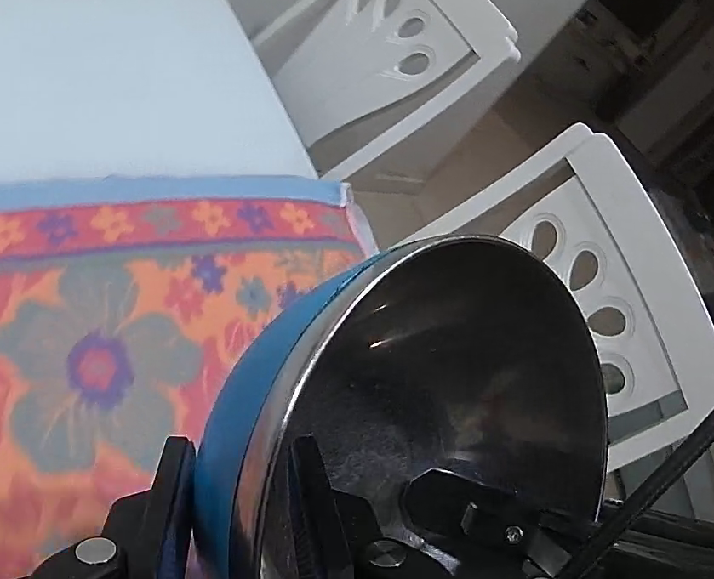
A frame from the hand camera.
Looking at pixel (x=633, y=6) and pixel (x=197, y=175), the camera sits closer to pixel (x=197, y=175).
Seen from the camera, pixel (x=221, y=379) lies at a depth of 0.309 m.
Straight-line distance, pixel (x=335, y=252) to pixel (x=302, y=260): 0.034 m.
